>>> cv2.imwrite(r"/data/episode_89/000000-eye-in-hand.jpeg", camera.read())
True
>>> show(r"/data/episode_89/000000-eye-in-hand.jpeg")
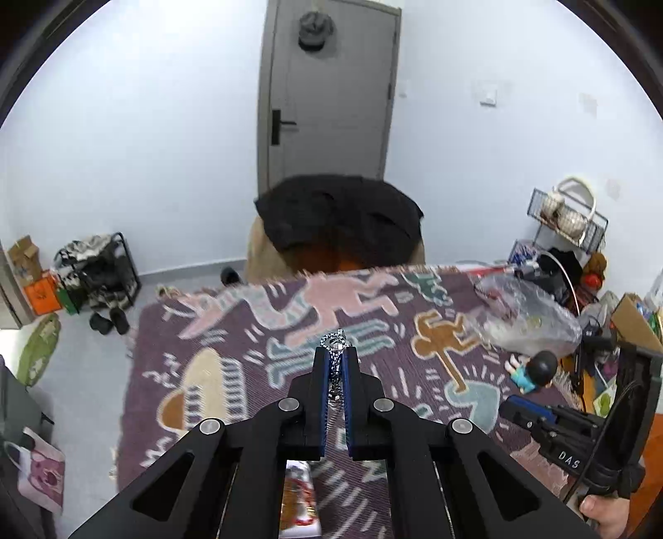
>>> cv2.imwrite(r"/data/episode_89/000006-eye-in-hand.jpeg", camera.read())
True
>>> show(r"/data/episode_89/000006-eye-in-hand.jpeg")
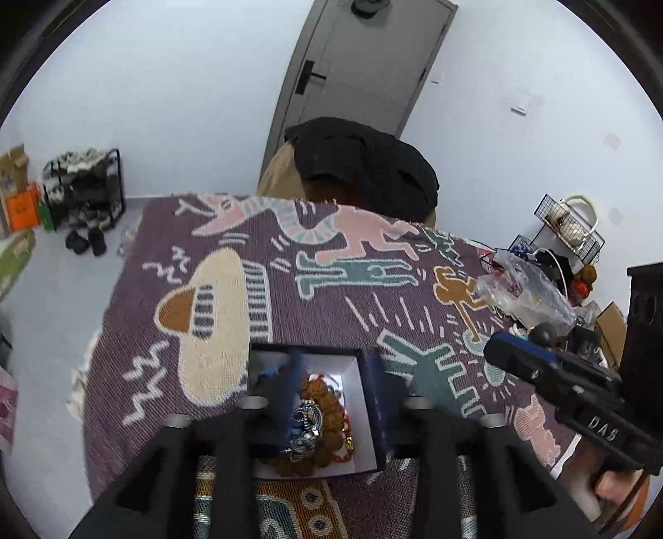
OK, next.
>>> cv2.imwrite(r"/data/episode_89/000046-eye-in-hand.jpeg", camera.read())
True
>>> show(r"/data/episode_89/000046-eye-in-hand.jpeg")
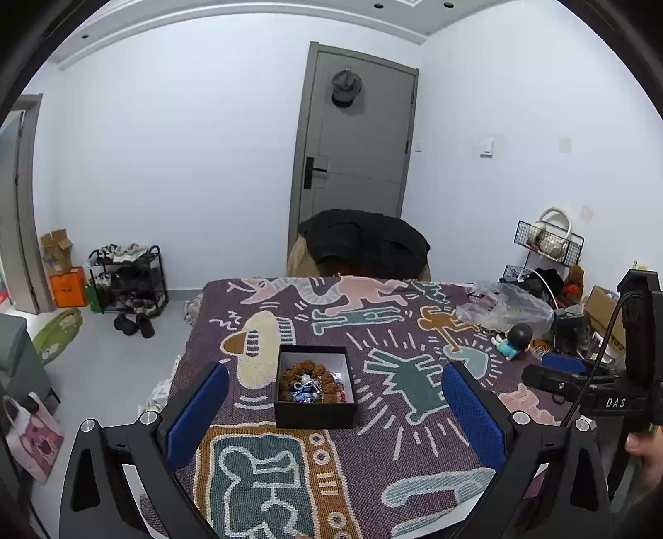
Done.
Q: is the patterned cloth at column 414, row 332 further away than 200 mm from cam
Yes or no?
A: Yes
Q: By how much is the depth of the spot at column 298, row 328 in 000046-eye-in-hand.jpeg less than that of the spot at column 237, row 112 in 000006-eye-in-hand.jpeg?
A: 663 mm
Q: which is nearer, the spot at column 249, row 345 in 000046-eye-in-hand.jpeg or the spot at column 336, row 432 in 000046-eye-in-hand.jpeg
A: The spot at column 336, row 432 in 000046-eye-in-hand.jpeg
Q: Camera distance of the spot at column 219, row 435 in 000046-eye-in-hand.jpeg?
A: 267 mm
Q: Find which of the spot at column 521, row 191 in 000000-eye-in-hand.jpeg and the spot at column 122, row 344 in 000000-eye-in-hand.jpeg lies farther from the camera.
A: The spot at column 122, row 344 in 000000-eye-in-hand.jpeg
